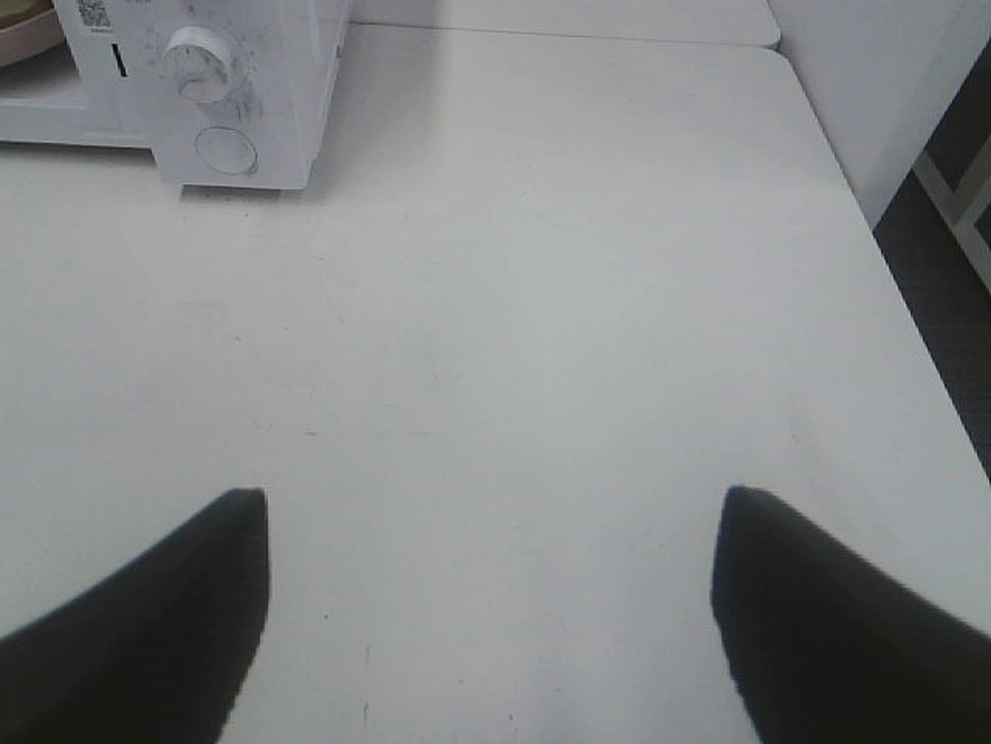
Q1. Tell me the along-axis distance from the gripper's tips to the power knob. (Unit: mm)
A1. 346 mm.

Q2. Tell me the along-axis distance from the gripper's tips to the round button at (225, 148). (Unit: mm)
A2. 395 mm.

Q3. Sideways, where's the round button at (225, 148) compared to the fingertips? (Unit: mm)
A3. Left: 159 mm.

